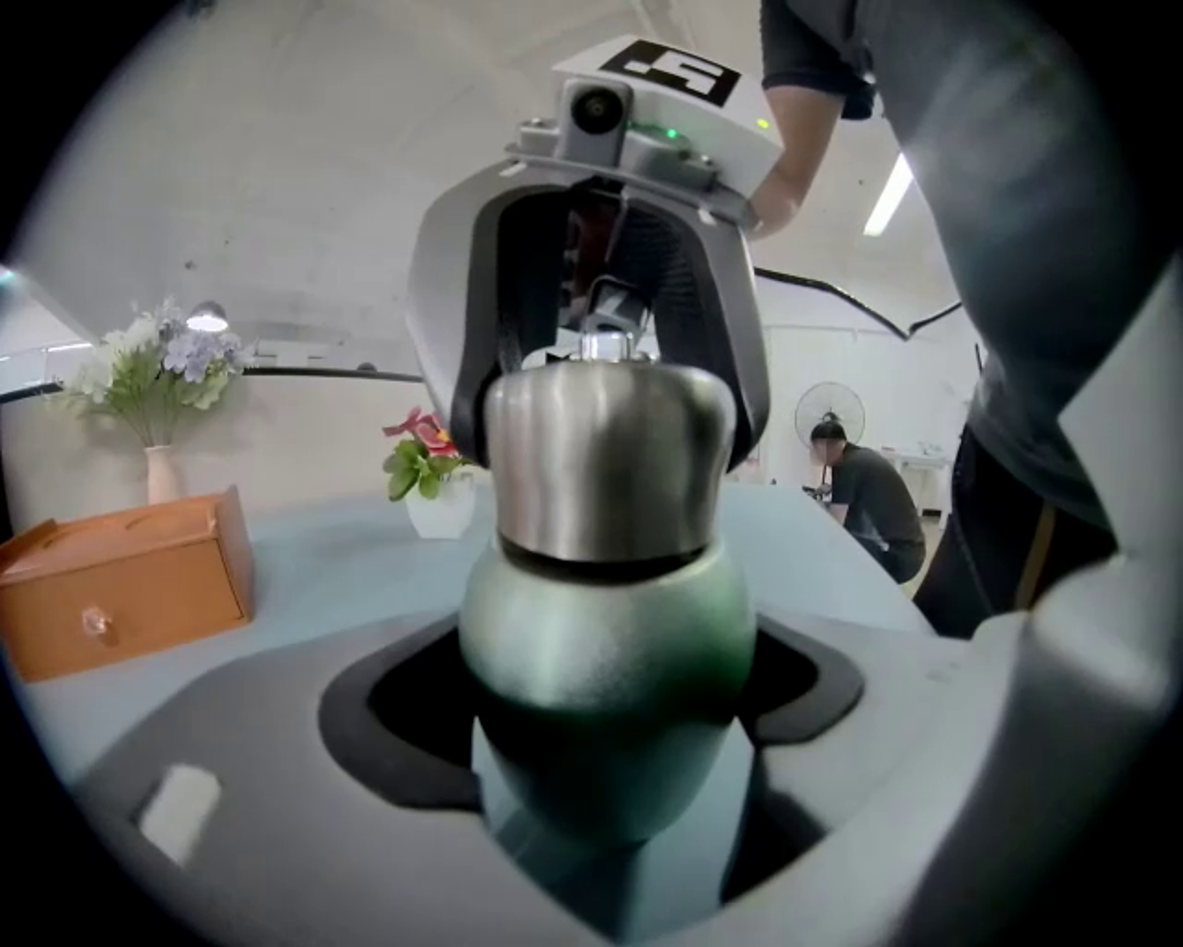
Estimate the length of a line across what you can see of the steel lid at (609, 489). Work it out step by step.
Real size ~ 4.6 cm
Edges: (609, 361), (609, 563)
Size in pixels = 563 - 361 = 202 px
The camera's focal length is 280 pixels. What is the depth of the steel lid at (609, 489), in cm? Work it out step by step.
Distance from the camera = focal length * real size / size in pixels = 280 * 4.6 / 202 = 6.4 cm
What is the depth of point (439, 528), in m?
0.288
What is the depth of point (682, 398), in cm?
5.9
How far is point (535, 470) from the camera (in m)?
0.064
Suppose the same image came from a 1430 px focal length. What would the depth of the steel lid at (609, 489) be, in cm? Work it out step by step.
Distance from the camera = focal length * real size / size in pixels = 1430 * 4.6 / 202 = 32.6 cm
